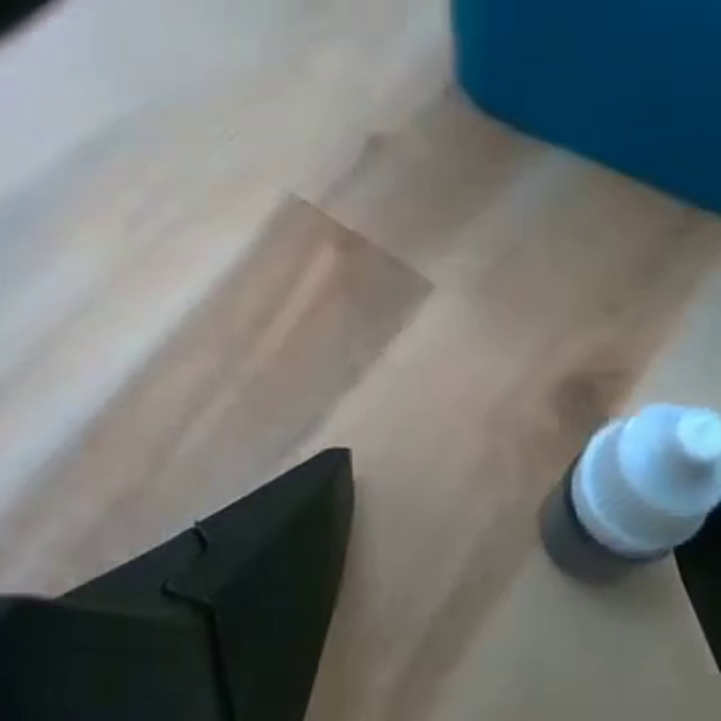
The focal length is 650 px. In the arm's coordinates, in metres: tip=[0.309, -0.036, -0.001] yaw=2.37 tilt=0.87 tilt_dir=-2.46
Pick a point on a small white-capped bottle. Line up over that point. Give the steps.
Small white-capped bottle: at (649, 481)
Going straight down, the gripper lands at: (502, 498)
Error right in the picture ~ 0.013 m
Error up in the picture ~ -0.008 m (as if seen from straight overhead; perspective puts the point's pixel above the landing spot)
Picture right, in the arm's axes = (cos(yaw), sin(yaw)) = (cos(2.37), sin(2.37)) = (-0.717, 0.697)
Picture up, in the arm's axes = (-sin(yaw), cos(yaw)) = (-0.697, -0.717)
Move = error right * picture right + error up * picture up = 0.013 * (-0.717, 0.697) + (-0.008) * (-0.697, -0.717) = (-0.004, 0.015) m
New position = tip + move = (0.309, -0.036) + (-0.004, 0.015) = (0.305, -0.021) m
Distance to move = sqrt((-0.004)**2 + 0.015**2) = 0.016 m
Already lined up (within 0.02 m)? 0.016 < 0.02, so yes
